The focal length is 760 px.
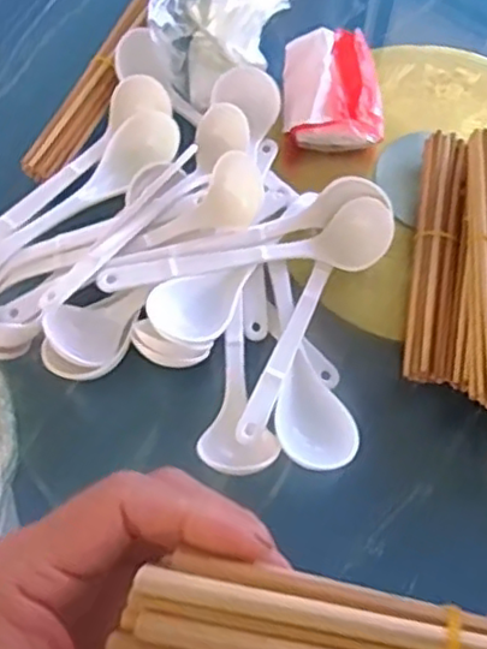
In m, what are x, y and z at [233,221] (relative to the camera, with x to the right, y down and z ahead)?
(-0.009, -0.099, 0.719)

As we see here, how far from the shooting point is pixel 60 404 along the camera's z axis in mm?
752

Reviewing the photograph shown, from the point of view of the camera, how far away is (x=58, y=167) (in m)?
0.79

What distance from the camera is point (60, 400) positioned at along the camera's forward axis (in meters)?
0.75

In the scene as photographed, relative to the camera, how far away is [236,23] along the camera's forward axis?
2.582ft

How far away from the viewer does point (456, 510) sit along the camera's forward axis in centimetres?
72.3

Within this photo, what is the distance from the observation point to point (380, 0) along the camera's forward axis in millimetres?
952

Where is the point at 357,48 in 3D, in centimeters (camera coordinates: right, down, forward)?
(12.5, -30.2, 81.1)

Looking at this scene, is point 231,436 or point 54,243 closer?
point 231,436

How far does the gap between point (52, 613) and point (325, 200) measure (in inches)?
22.24

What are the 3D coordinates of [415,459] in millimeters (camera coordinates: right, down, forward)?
(168, 131, 740)

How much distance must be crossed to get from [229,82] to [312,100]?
0.09m

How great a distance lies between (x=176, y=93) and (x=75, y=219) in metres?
0.19

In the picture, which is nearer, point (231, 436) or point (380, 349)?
point (231, 436)

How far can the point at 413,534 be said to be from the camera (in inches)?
28.14

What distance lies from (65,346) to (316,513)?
0.29 metres

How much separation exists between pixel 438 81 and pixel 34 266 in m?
0.51

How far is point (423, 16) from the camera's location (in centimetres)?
94.7

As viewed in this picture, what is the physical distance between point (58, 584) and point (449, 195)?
620 mm

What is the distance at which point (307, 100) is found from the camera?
0.78m

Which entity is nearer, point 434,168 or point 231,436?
point 231,436
